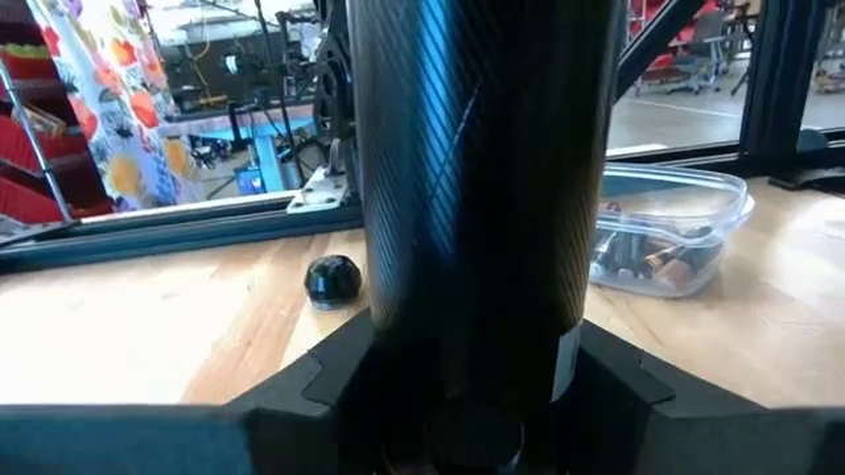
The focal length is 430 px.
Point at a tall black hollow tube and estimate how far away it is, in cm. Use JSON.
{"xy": [485, 74], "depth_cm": 5.1}
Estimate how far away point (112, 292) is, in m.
0.331
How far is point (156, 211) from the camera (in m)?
0.487
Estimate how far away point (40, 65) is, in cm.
214.9
